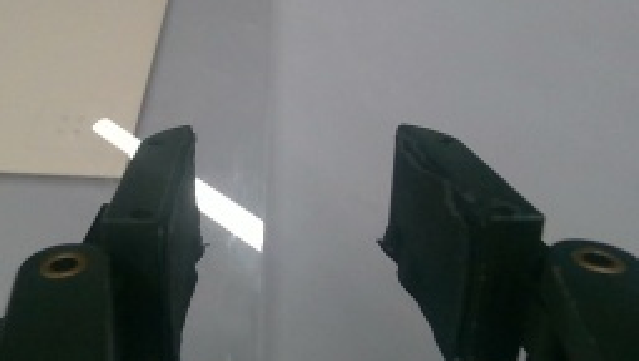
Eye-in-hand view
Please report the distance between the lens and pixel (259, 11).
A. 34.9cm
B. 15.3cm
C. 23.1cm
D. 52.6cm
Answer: C
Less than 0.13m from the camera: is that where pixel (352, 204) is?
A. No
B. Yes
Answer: A
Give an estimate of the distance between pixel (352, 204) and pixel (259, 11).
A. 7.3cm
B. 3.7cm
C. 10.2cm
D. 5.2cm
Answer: C
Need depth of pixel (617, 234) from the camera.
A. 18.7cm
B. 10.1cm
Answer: A
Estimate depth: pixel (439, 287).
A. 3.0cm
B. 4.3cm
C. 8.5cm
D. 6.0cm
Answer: C
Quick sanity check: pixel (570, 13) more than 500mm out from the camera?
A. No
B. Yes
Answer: A
